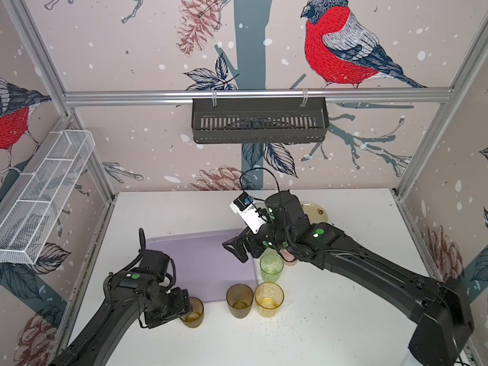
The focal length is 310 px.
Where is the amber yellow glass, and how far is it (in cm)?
(269, 296), 93.0 cm
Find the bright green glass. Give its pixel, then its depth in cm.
(270, 266), 98.9 cm
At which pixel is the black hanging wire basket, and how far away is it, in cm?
(258, 122), 105.9 cm
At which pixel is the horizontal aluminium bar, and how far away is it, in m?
(189, 97), 0.932 m
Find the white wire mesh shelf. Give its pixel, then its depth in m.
(39, 195), 0.797 m
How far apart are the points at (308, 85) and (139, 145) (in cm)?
60.9
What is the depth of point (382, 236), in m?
1.096
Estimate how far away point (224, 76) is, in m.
0.928
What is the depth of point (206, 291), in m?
0.955
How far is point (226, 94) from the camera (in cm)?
95.4
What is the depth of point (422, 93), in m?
0.942
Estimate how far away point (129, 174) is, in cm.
120.1
